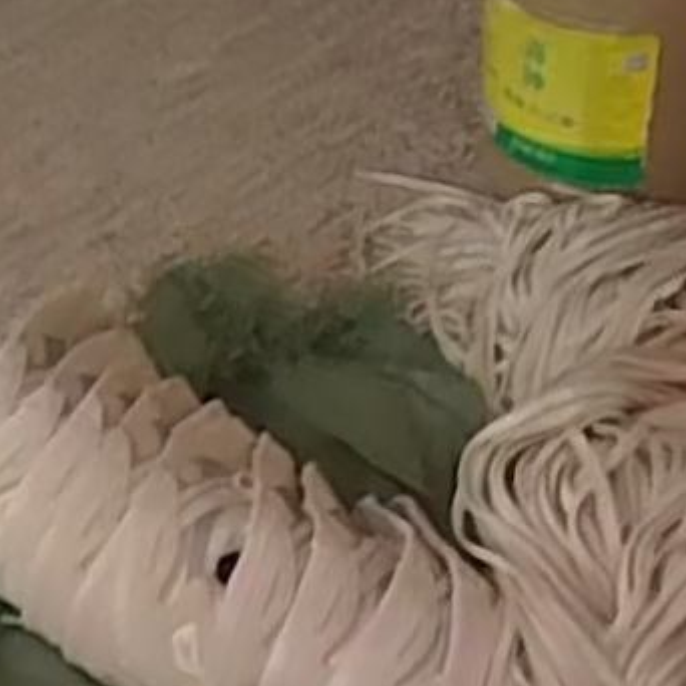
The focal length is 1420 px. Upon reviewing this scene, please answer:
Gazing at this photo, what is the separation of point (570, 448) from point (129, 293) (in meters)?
0.438

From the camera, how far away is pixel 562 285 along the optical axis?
42.35 inches

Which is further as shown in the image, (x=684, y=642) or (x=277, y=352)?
(x=277, y=352)

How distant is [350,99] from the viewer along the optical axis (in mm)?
1297

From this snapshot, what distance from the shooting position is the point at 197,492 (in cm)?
83.1

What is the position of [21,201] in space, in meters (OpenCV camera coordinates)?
(-0.271, -0.119, 1.187)

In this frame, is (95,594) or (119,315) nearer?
(95,594)

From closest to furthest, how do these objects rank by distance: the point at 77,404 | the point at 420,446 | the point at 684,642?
the point at 684,642 < the point at 77,404 < the point at 420,446

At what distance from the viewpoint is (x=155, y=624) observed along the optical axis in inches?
31.84

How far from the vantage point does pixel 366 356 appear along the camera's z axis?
1065mm

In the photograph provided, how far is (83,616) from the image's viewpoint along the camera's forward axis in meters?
0.835

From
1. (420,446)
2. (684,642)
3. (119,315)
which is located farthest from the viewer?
(119,315)

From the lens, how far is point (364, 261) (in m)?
1.164

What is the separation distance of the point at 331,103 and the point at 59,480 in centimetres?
56.0

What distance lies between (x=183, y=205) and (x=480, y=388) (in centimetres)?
30.7

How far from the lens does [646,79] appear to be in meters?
1.058

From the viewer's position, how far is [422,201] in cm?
121.2

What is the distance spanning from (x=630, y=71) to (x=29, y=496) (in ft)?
1.775

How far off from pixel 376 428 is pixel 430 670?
25.3cm

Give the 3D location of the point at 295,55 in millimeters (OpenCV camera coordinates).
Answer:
(-44, -271, 1324)

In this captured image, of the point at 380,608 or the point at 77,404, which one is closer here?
the point at 380,608

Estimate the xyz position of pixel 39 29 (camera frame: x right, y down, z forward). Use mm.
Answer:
(-285, -295, 1315)

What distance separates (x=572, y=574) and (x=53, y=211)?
587mm
